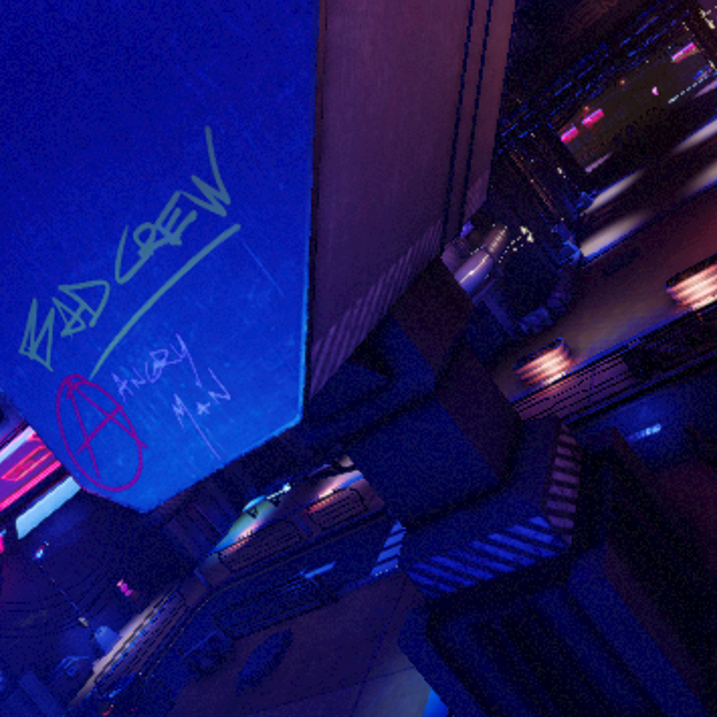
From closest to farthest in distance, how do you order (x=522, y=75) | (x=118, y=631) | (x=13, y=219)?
1. (x=13, y=219)
2. (x=522, y=75)
3. (x=118, y=631)

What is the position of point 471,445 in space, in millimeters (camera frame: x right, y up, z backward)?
(1780, -1295, -10330)

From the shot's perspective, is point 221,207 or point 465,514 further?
point 465,514

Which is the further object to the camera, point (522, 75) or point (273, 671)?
point (522, 75)

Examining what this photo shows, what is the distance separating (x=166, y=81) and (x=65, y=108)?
1.34 metres

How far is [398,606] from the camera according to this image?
18.4m

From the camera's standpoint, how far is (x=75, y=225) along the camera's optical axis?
715cm

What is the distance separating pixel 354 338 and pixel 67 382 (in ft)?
12.1

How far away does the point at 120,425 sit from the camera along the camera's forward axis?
8329 millimetres

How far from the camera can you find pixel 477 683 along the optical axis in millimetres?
11550

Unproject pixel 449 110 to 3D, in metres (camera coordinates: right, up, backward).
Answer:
(1.48, 4.07, -10.08)

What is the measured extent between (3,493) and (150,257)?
722cm

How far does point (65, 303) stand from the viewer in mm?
7755

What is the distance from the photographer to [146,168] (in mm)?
6453

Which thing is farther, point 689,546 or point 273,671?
point 273,671

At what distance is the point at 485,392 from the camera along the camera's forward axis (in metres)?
11.5

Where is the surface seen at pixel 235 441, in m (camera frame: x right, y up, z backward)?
(-1.42, -0.91, -7.68)

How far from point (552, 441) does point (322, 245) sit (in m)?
6.76

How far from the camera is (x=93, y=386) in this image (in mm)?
8204

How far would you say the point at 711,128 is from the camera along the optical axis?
42.1 metres

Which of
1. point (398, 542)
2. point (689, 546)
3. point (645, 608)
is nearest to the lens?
point (645, 608)

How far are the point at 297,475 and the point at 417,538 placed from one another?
3038 millimetres

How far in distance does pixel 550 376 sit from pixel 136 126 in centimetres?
2095
